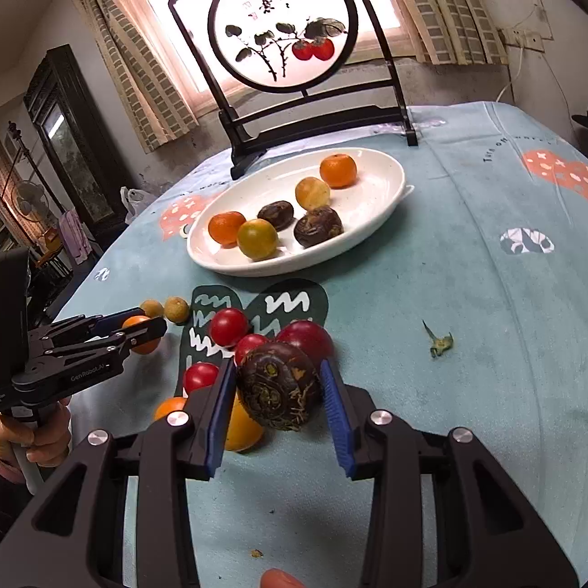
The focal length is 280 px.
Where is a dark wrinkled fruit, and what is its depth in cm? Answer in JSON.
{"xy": [277, 380], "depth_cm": 10.7}
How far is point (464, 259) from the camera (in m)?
0.18
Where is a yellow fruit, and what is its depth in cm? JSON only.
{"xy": [312, 195], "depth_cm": 27.9}
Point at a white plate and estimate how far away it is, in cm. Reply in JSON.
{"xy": [365, 205], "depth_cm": 27.0}
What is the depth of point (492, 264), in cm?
16.3
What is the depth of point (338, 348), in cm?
17.8
